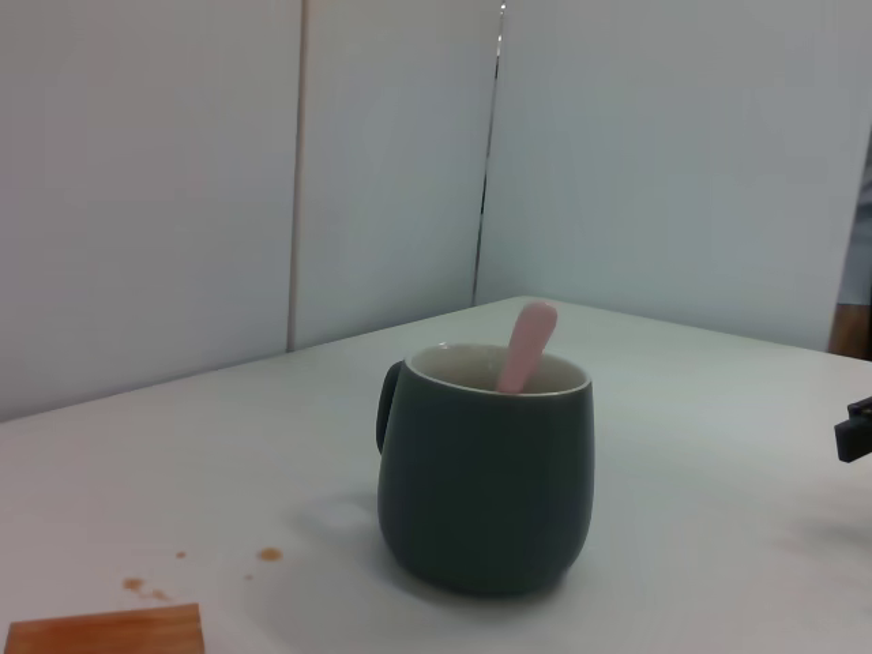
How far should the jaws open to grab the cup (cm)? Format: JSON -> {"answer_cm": 9.0}
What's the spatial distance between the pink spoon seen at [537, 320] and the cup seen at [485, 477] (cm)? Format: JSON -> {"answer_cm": 8.0}
